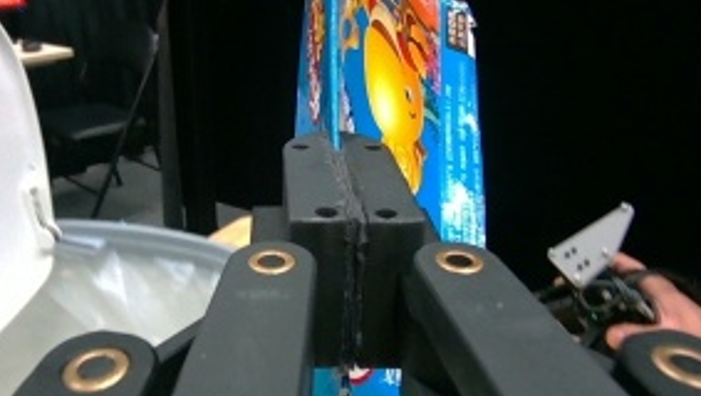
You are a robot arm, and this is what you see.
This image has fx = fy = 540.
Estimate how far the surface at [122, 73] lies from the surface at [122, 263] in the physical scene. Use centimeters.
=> approx 201 centimeters
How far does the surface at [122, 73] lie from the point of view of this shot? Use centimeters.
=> I'd say 204 centimeters.
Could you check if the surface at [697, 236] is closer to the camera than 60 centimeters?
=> no
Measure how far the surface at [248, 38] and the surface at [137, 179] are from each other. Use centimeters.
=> They're about 123 centimeters apart.
